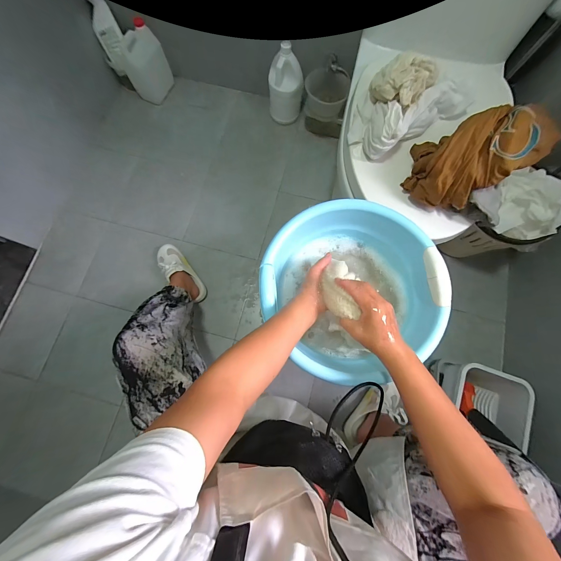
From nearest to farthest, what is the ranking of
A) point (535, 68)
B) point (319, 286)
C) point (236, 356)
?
point (236, 356) < point (319, 286) < point (535, 68)

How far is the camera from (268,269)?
1.589 feet

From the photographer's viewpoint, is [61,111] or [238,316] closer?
[238,316]

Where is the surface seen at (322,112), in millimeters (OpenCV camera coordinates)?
(160, -640, 954)

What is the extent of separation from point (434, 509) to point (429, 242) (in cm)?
43.1

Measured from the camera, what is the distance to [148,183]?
107.2cm

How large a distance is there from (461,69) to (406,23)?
22.3 cm

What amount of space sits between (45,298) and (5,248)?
0.27 m

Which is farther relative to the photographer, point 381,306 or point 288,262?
point 288,262

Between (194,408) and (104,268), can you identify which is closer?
(194,408)

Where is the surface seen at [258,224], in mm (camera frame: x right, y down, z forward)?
(-89, -232, 1035)

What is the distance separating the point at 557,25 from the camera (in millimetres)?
583

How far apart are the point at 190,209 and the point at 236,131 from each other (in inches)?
16.34

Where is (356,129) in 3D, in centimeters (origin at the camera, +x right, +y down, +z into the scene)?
(16.6, -33.2, 55.0)

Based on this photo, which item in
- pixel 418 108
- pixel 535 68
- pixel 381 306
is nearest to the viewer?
pixel 381 306

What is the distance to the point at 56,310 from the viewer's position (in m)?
0.91

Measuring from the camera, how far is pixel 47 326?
0.89 m

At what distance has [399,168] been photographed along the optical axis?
0.54 m

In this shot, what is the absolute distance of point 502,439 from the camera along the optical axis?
65.3 cm

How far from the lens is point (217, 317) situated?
0.92m

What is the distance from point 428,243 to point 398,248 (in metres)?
0.06

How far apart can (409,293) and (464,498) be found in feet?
1.14

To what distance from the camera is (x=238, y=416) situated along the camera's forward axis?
0.997 ft
